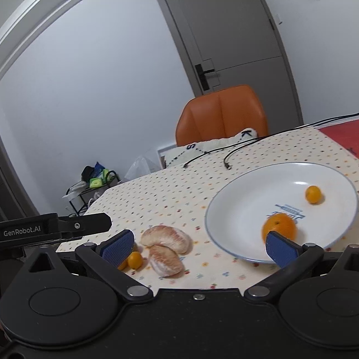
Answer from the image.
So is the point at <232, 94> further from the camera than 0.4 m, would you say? yes
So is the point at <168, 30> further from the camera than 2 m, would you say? no
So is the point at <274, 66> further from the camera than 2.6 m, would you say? no
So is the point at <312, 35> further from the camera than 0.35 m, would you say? yes
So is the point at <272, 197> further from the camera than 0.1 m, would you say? yes
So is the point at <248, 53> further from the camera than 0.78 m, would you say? yes
